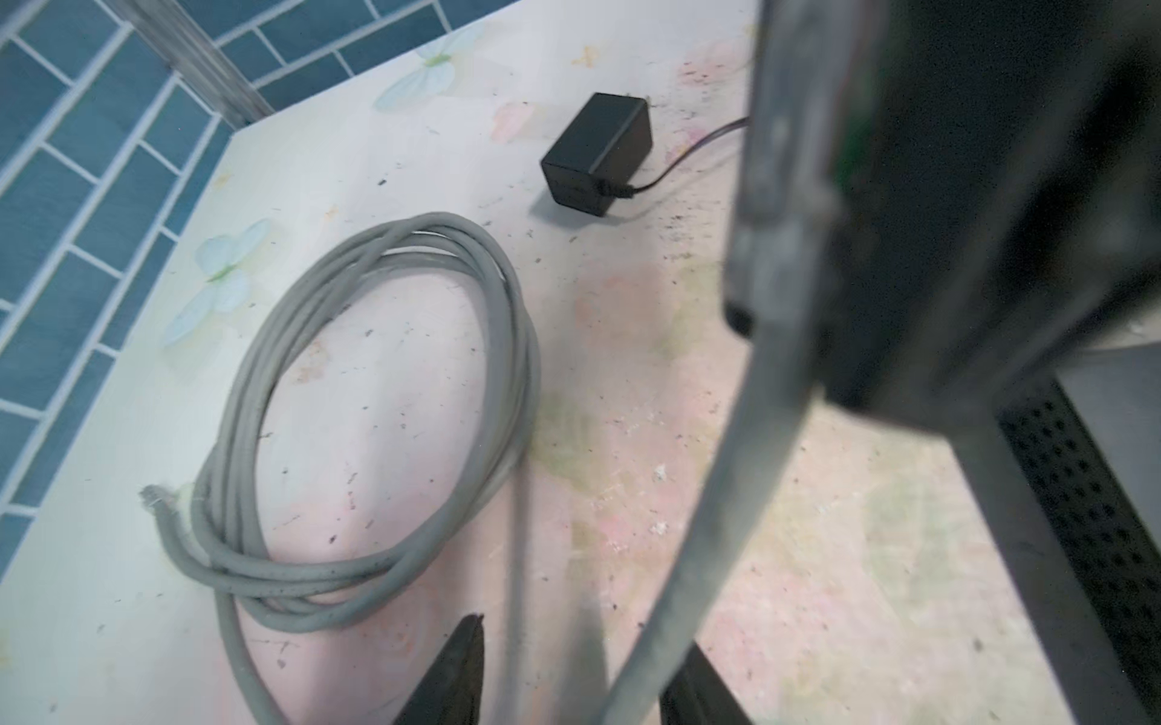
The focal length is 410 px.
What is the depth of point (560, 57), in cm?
28.4
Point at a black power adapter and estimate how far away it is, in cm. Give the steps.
Location: (598, 152)
Endpoints: (568, 126), (632, 175)
Apparent size = sqrt((632 - 568)^2 + (175 - 126)^2) = 81 px
True size: about 3.9 cm
Distance = focal length * true size / apparent size = 410 * 3.9 / 81 = 19.7 cm
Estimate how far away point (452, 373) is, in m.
0.198
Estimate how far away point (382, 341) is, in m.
0.221
